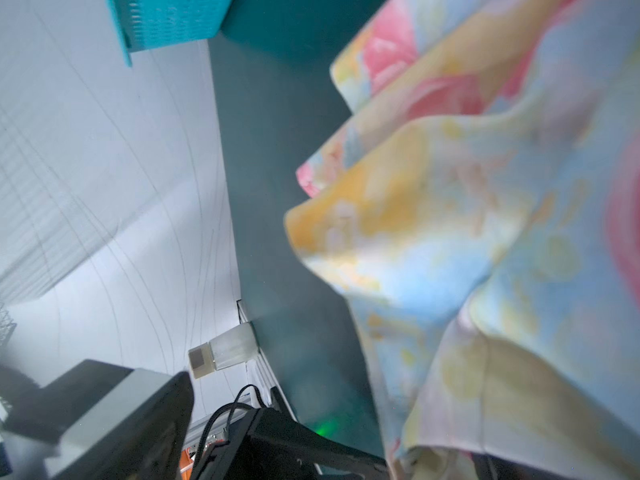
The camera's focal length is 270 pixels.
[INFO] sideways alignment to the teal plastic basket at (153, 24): 162 millimeters to the left
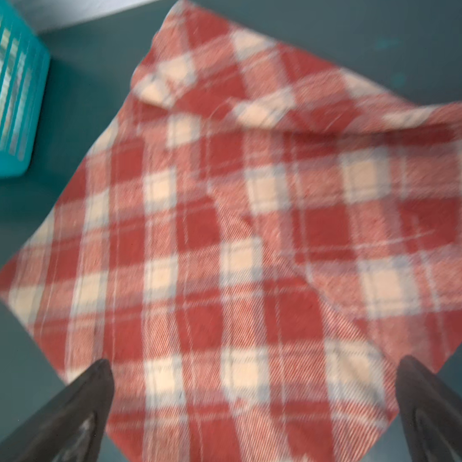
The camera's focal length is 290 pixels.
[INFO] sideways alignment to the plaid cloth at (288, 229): 39 millimeters to the right
